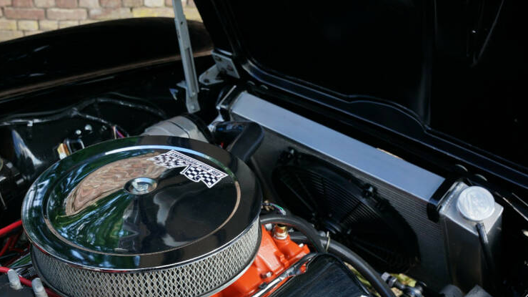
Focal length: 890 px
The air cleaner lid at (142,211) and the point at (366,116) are 0.50 m apart.
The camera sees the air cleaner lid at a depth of 1.28 m.
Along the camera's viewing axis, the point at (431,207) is 1.44 m out.
